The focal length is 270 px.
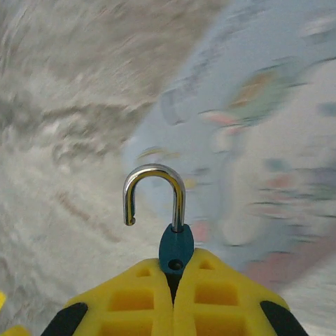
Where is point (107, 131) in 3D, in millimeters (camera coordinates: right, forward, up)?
(-69, 309, 41)

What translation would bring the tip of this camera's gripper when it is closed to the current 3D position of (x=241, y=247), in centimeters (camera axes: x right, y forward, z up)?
(3.6, 4.6, -0.5)

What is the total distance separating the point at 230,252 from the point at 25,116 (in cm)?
38.5

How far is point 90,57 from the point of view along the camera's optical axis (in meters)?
0.331

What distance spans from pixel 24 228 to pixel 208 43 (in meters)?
0.376

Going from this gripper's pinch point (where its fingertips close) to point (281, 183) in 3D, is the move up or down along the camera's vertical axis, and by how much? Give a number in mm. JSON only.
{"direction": "up", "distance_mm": 28}

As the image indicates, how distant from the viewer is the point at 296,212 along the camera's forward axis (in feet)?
0.413

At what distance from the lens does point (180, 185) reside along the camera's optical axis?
9.1 centimetres

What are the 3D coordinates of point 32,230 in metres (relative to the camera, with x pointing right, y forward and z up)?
(-0.192, 0.388, -0.088)

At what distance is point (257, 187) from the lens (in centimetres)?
13.7

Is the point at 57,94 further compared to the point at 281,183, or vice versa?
the point at 57,94

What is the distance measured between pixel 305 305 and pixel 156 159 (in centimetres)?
14.5

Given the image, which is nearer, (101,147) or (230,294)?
(230,294)

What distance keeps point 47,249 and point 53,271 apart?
30mm

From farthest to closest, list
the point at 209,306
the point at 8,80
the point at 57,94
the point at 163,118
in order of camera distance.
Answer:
the point at 8,80, the point at 57,94, the point at 163,118, the point at 209,306

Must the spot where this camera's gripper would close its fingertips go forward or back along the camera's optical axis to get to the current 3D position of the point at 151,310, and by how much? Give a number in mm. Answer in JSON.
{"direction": "back", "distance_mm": 32}

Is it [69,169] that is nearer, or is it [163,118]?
[163,118]

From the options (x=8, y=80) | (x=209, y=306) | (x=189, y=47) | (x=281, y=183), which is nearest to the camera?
(x=209, y=306)

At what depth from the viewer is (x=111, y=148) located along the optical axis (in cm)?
30.4

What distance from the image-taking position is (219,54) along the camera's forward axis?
152 millimetres

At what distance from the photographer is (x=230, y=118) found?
0.147 metres

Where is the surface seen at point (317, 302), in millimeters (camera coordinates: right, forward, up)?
(102, 184, -91)

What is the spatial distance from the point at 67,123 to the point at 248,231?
28.8 cm

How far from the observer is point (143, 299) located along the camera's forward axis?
0.073m

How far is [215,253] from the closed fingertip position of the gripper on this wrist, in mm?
61

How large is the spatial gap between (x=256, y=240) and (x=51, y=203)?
301 millimetres

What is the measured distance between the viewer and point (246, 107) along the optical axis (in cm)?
14.2
